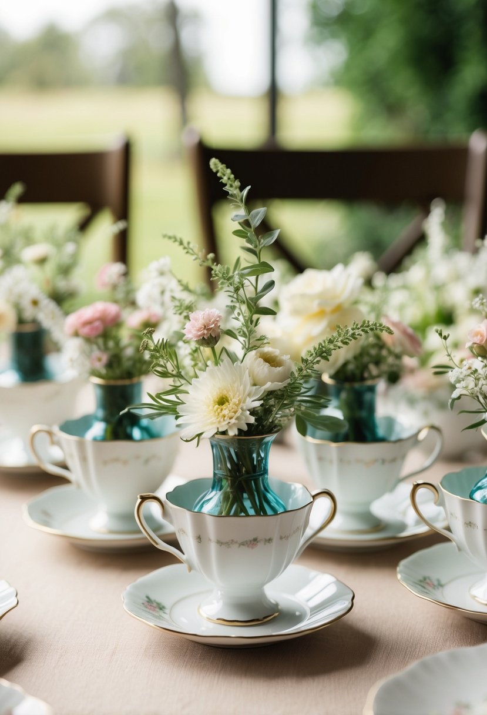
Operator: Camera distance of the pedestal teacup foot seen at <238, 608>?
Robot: 30.5 in.
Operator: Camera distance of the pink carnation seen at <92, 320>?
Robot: 35.9 in.
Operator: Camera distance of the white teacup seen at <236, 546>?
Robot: 29.6 in.
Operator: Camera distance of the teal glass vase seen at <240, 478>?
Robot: 30.2 in.
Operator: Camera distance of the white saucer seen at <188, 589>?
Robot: 31.8 in.
